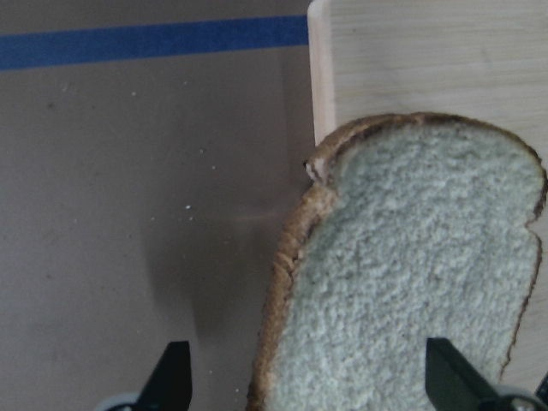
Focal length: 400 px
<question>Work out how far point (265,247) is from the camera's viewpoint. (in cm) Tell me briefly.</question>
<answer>The estimated depth of point (265,247) from the camera is 15.7 cm.</answer>
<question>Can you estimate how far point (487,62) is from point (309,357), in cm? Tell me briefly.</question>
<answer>The real-world distance between point (309,357) and point (487,62) is approximately 13.1 cm.</answer>
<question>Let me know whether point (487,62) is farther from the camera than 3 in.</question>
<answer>Yep</answer>
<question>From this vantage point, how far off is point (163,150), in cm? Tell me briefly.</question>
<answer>Point (163,150) is at a depth of 13.8 cm.</answer>
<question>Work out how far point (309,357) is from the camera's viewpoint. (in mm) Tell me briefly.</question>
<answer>The camera sees point (309,357) at a depth of 142 mm.</answer>
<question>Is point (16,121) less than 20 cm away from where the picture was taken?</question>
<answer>Yep</answer>
